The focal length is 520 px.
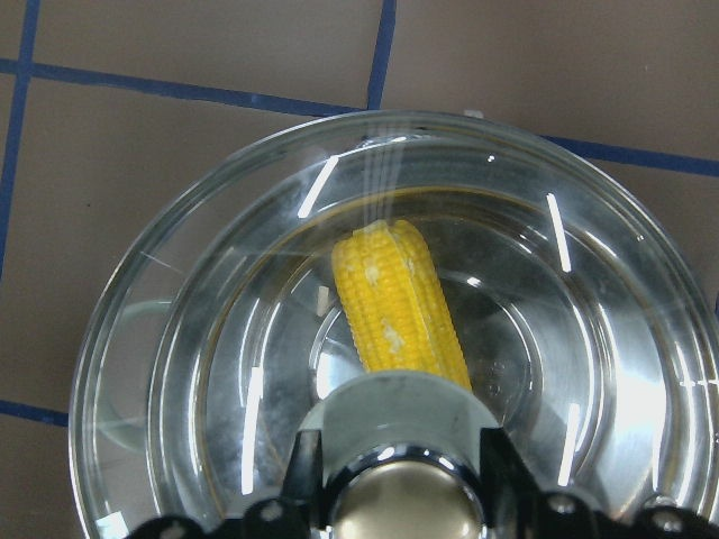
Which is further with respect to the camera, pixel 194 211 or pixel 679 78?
pixel 679 78

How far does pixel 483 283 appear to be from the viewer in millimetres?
284

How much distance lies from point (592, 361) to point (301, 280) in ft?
0.497

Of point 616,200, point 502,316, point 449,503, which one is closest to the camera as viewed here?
point 449,503

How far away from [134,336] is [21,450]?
0.789 feet

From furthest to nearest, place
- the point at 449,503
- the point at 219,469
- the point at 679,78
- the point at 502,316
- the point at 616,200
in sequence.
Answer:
the point at 679,78
the point at 502,316
the point at 219,469
the point at 616,200
the point at 449,503

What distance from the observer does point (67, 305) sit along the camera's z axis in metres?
0.362

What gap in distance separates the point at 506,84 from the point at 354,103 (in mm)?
98

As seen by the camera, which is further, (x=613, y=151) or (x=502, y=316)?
(x=613, y=151)

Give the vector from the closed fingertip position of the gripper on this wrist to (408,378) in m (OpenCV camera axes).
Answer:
(0.003, -0.022, 0.010)

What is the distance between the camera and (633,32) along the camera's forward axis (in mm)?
327

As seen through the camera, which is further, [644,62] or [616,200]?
[644,62]

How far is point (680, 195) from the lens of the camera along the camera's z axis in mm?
328

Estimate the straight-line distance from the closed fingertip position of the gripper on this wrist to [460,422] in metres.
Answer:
0.021

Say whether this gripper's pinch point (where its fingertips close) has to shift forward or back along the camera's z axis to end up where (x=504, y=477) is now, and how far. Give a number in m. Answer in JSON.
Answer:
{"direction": "back", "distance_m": 0.032}

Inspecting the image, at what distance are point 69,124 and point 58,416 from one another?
0.203 meters

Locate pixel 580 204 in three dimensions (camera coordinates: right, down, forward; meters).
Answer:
(0.088, -0.026, 0.211)

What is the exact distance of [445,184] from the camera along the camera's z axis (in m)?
0.225

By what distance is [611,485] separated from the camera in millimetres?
250

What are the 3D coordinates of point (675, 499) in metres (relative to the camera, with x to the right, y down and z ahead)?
(0.129, 0.094, 0.213)

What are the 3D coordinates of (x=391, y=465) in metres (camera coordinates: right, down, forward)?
(0.008, 0.053, 0.141)

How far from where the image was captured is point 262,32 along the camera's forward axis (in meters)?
0.345

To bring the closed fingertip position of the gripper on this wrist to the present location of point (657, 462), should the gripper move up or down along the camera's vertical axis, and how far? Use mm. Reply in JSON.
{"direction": "down", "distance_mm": 26}

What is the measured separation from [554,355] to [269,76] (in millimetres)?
248

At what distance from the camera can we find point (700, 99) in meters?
0.325

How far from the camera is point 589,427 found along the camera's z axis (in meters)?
0.264

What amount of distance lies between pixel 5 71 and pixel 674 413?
1.482 ft
